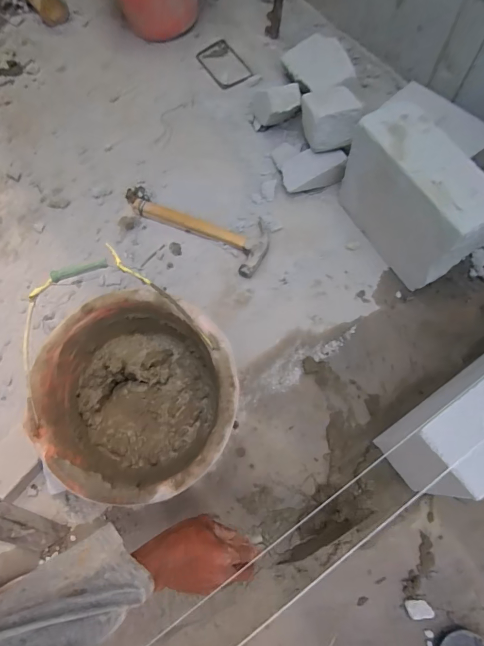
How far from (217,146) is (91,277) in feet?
1.46

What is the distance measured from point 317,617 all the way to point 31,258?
0.88 metres

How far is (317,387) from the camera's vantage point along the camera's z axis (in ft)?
2.22

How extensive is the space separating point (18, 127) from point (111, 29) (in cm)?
40.7

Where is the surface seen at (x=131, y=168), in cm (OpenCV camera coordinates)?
(-26.7, -36.8, 92.6)

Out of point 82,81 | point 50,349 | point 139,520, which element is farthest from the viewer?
point 82,81

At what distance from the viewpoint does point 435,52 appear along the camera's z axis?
86.3 centimetres

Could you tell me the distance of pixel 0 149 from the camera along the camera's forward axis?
3.139 feet

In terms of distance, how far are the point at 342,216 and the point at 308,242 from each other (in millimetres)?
99

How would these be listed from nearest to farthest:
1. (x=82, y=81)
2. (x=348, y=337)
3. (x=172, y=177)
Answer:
(x=348, y=337) → (x=172, y=177) → (x=82, y=81)

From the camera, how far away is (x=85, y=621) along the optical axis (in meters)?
0.30

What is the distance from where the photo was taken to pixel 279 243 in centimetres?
79.7

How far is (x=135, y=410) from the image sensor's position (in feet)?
1.97

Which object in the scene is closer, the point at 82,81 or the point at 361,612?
the point at 361,612

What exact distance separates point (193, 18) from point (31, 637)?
4.270 ft

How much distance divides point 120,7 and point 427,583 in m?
1.53

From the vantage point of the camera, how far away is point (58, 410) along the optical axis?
0.51m

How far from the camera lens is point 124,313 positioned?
57.4 centimetres

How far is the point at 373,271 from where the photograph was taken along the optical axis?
76.4 centimetres

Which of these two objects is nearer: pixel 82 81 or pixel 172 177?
pixel 172 177

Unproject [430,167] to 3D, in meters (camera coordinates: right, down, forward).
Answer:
(0.299, -0.242, 0.604)

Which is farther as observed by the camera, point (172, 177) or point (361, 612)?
point (172, 177)

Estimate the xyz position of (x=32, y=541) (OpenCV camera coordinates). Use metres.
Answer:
(-0.317, 0.333, 0.528)
